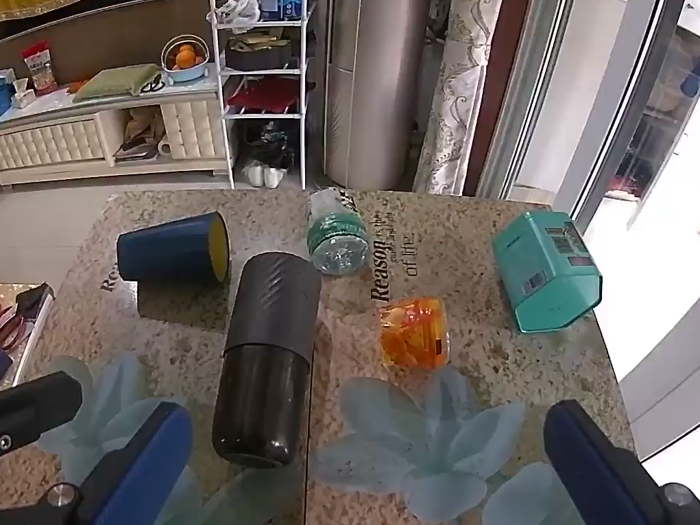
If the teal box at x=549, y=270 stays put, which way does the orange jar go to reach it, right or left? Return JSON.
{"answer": "right"}
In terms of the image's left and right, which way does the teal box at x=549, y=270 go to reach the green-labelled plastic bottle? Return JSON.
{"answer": "left"}
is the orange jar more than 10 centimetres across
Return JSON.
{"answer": false}
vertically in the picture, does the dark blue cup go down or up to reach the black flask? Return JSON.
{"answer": "down"}
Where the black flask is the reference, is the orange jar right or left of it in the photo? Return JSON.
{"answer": "right"}
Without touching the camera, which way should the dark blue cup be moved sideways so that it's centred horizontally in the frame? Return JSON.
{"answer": "right"}
